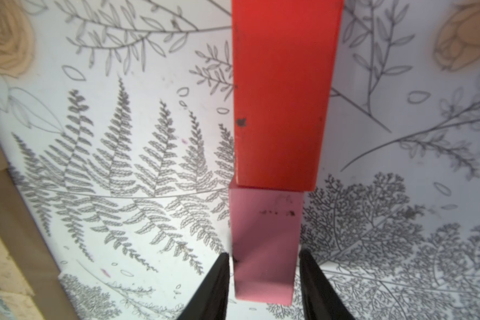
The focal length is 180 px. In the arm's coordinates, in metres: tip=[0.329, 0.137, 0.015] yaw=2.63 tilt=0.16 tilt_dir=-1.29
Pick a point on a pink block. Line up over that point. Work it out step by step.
Pink block: at (265, 220)
Spot straight below the gripper: (263, 262)
Error right in the picture ~ 0.002 m
Error up in the picture ~ 0.032 m
Picture right, in the arm's axes = (cos(yaw), sin(yaw)) = (cos(2.63), sin(2.63)) = (-0.872, 0.490)
Picture up, in the arm's axes = (-sin(yaw), cos(yaw)) = (-0.490, -0.872)
Move = error right * picture right + error up * picture up = 0.002 * (-0.872, 0.490) + 0.032 * (-0.490, -0.872) = (-0.017, -0.027) m
Goal = tip + move = (0.329, 0.137) + (-0.017, -0.027) = (0.312, 0.110) m
Length of the move = sqrt((-0.017)**2 + (-0.027)**2) = 0.032 m
Lined up already (within 0.02 m)? 0.032 >= 0.02, so no
